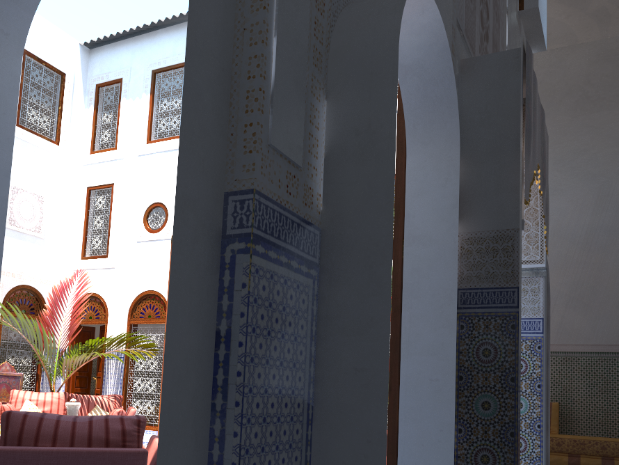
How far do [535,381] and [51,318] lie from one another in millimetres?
5140

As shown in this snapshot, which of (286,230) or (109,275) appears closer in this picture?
(286,230)

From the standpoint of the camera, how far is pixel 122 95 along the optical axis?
8208 mm

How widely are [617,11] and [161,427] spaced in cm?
801

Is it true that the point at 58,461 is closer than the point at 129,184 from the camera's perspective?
Yes

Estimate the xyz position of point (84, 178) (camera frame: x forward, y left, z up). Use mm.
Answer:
(8185, 2967, 698)

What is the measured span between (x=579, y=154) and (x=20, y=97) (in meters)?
6.81

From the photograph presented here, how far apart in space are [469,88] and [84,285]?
519 cm

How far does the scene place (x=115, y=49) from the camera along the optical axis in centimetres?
848

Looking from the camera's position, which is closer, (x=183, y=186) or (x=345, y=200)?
(x=183, y=186)

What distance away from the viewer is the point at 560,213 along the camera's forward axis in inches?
301

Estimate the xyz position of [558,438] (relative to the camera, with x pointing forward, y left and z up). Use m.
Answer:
(6.36, -2.69, -2.21)

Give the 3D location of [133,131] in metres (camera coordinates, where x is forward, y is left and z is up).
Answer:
(7.98, 2.23, 1.26)

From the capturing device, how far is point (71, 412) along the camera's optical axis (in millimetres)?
4150

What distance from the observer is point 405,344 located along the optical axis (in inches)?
77.6

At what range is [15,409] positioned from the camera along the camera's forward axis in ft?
18.5

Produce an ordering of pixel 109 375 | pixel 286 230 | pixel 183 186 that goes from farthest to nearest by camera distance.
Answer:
pixel 109 375 > pixel 286 230 > pixel 183 186

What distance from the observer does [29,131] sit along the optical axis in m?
7.62

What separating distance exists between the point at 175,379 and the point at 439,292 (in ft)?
3.71

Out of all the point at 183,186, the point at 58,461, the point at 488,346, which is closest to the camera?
the point at 183,186

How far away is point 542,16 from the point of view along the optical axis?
5586 millimetres

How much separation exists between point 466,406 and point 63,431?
1692 millimetres

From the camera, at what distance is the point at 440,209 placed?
204 centimetres
